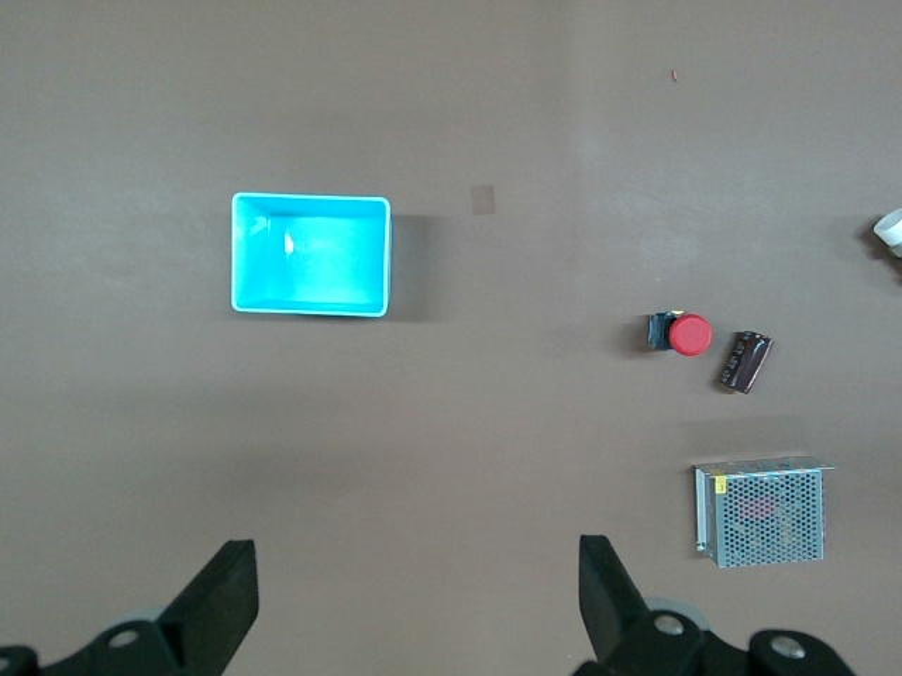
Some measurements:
Is the red button near (682, 335) still farther away than 0.19 meters along the line the tool tip is pointing? Return JSON.
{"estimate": true}
To grab the red button near (682, 335), do I steer left or right? Return JSON.
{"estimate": "right"}
Given the wrist camera frame, should the end effector be moved up or down to point directly at the red button near (682, 335)? Return JSON.
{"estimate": "up"}
